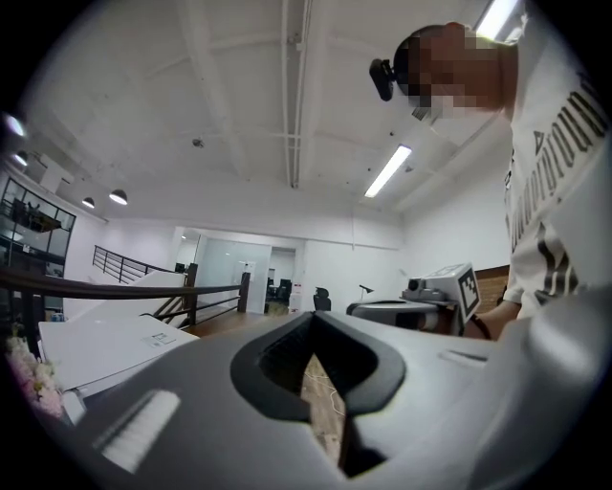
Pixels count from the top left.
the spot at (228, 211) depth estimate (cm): 315
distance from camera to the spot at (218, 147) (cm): 244
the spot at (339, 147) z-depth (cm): 229
